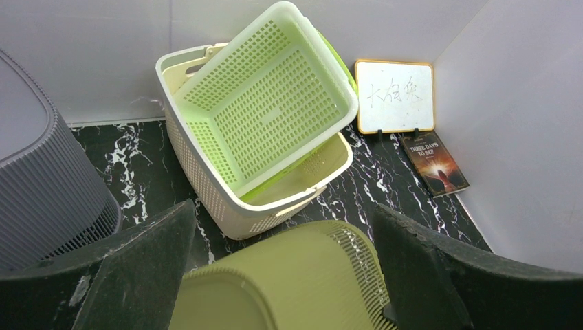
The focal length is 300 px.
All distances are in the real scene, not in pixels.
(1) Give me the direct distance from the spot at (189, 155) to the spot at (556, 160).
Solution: 82.3 centimeters
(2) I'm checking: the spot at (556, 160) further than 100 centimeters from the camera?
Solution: Nope
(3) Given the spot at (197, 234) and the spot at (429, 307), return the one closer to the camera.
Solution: The spot at (429, 307)
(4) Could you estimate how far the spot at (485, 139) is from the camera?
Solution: 82.9 centimeters
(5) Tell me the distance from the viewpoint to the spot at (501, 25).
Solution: 75.7 centimeters
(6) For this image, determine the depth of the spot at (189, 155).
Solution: 55.4 centimeters
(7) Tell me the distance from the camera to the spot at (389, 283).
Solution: 12.5 centimeters
